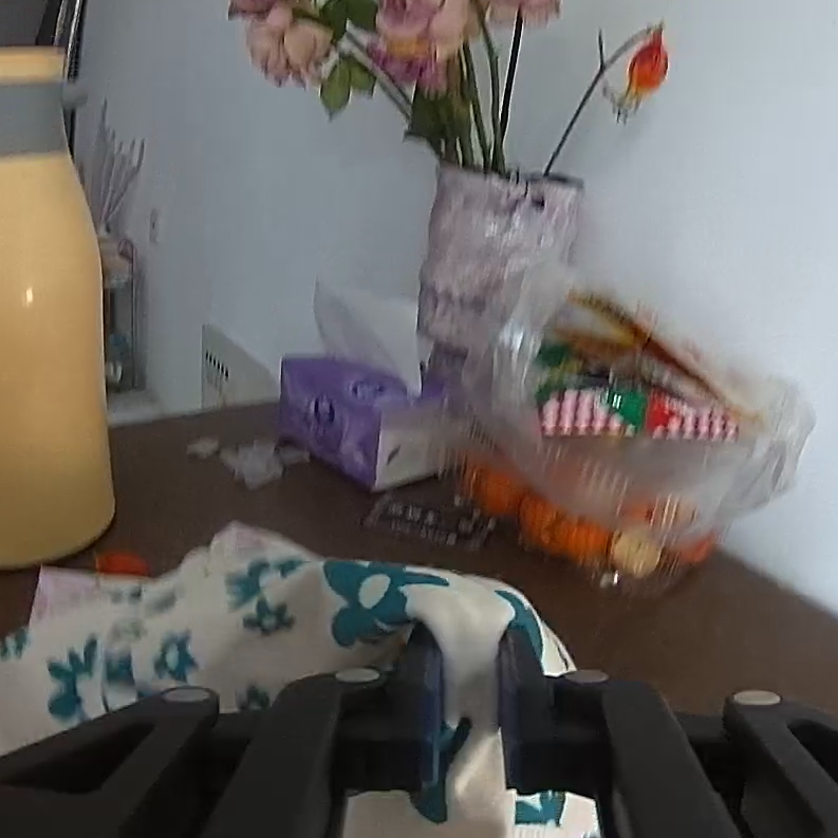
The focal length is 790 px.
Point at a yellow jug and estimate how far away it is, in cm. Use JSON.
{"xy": [0, 274], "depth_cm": 37.7}
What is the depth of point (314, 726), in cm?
8.0
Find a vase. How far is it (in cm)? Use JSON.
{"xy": [494, 226], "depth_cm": 59.4}
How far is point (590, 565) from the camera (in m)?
0.523
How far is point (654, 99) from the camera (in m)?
0.578
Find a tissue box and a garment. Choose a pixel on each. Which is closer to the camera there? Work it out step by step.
Tissue box: pixel (353, 416), depth ~ 58.9 cm
Garment: pixel (89, 665), depth ~ 16.3 cm
Comparison: 16.3 < 58.9
Closer to the camera: garment
